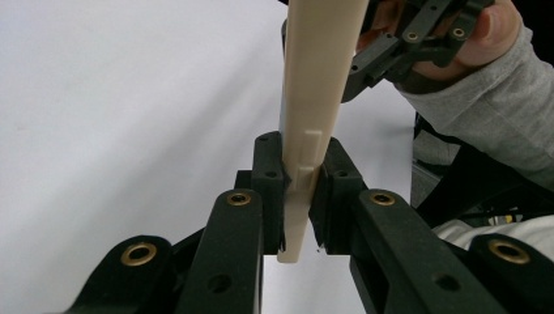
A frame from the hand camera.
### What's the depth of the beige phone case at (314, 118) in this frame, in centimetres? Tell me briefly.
The distance from the camera to the beige phone case at (314, 118) is 7.6 centimetres.

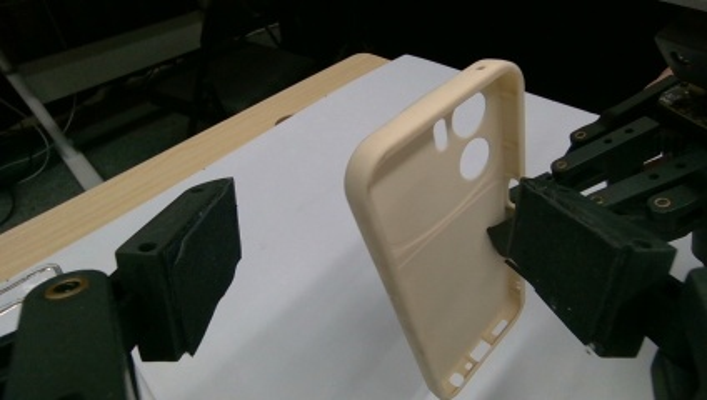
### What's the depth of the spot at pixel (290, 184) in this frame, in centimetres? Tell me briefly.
The distance from the camera to the spot at pixel (290, 184) is 39.6 centimetres.

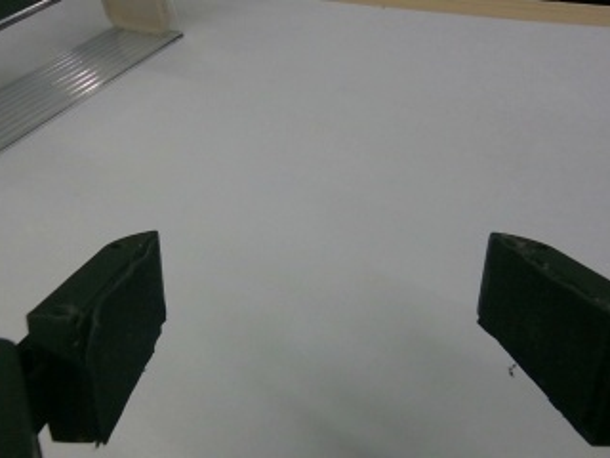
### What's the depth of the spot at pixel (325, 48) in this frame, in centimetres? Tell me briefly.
The distance from the camera to the spot at pixel (325, 48) is 33.6 centimetres.

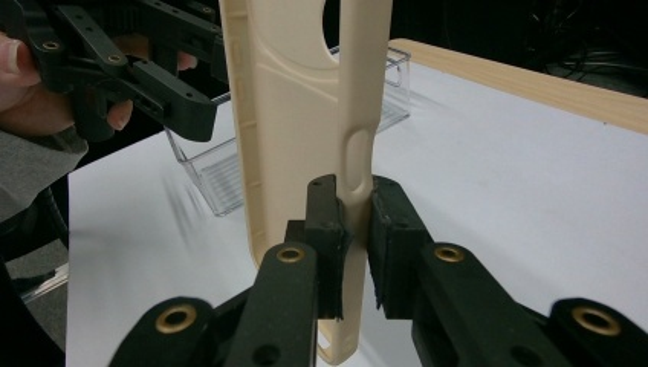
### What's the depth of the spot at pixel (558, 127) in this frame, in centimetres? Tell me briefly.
The distance from the camera to the spot at pixel (558, 127) is 32.6 centimetres.

